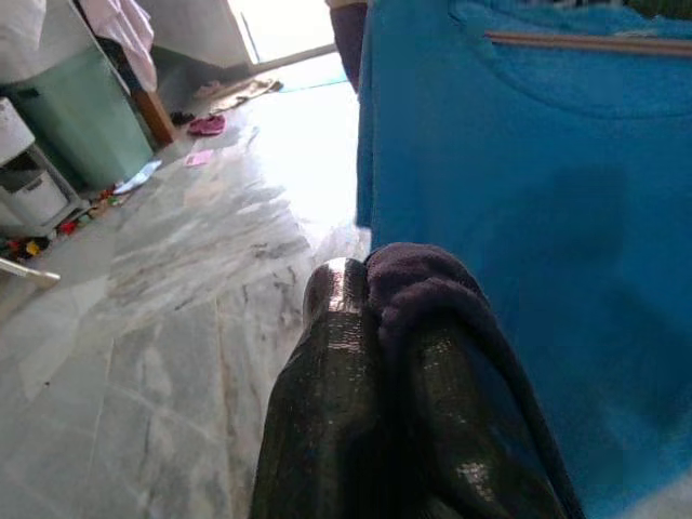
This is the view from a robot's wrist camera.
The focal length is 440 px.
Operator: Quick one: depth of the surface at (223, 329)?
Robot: 1.14 m.
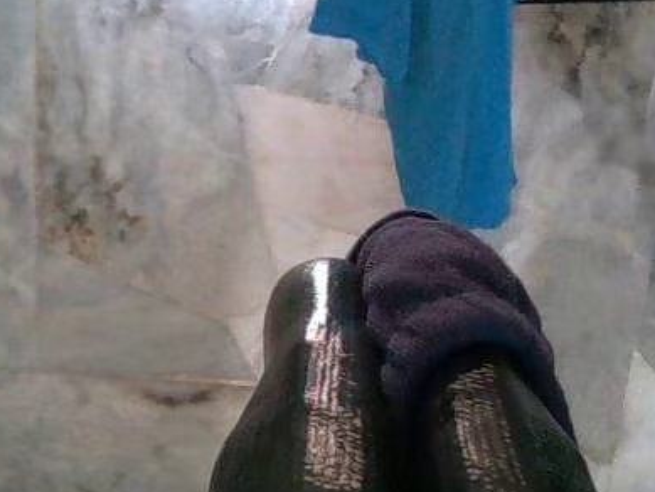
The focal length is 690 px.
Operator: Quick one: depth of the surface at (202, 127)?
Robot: 1.01 m.
